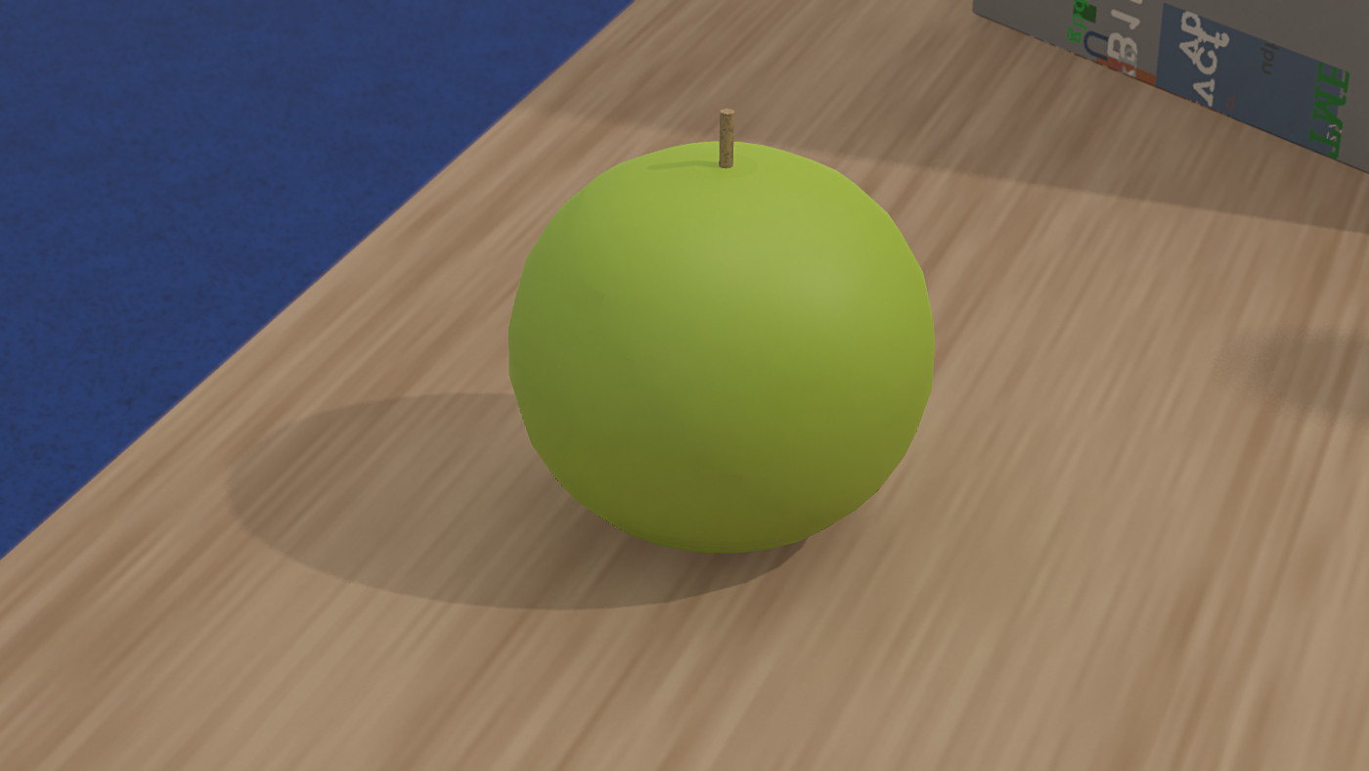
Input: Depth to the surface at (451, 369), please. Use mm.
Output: 567 mm
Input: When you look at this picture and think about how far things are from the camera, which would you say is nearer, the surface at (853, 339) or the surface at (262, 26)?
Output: the surface at (853, 339)
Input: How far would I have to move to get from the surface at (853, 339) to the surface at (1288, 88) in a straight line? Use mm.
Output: 247 mm
